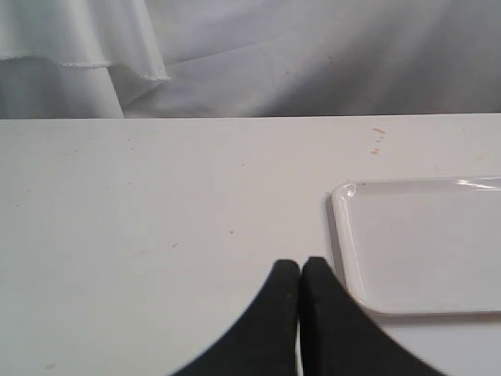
- How far left or right should I steer the arm to line up with the white rimmed tray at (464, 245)?
- right 154 mm
- Is the gripper going to be short of the white rimmed tray even after moving 530 mm in the direction it points?
- no
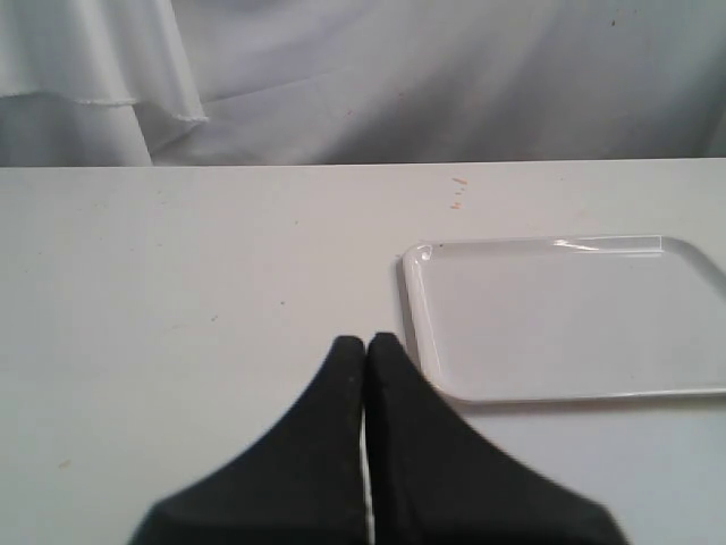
- How far left or right should I steer the arm to line up with the white rimmed tray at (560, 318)?
- right 153 mm
- Is the gripper going to be short of the white rimmed tray even after moving 100 mm in the direction it points?
- yes
